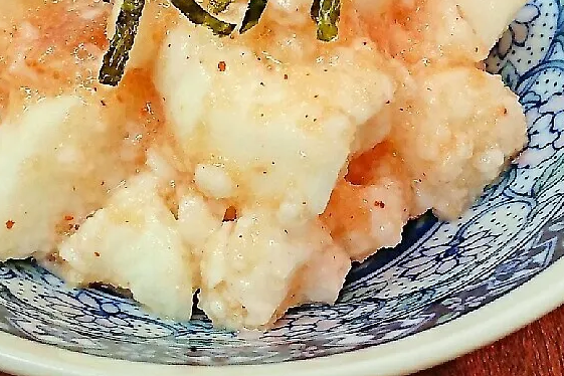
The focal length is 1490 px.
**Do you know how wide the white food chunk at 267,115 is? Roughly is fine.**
25 millimetres

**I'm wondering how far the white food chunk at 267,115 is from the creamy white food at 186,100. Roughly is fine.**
12 millimetres

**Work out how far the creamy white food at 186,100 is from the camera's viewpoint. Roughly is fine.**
194 millimetres

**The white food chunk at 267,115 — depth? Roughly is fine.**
189 millimetres

